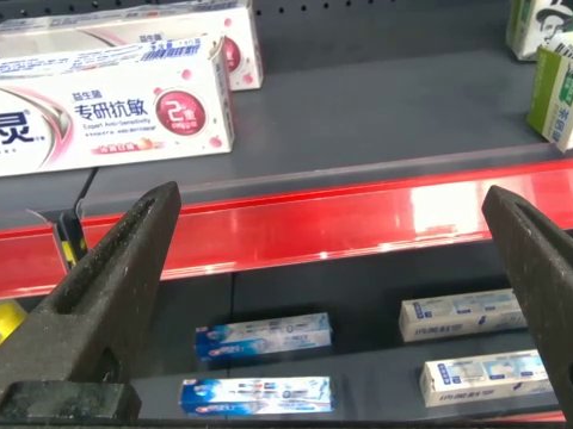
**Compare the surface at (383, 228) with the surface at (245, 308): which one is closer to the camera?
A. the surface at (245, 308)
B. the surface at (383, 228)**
B. the surface at (383, 228)

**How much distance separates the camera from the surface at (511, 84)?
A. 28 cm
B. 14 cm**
A. 28 cm

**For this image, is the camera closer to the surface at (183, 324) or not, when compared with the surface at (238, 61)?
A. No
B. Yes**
A. No

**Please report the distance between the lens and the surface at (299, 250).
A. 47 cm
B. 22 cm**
B. 22 cm

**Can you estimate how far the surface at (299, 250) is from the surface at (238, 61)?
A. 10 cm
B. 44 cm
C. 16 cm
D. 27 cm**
C. 16 cm

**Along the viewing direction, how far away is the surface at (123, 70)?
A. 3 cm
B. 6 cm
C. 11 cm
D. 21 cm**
D. 21 cm

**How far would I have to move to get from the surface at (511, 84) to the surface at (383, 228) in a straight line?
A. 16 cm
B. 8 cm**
A. 16 cm

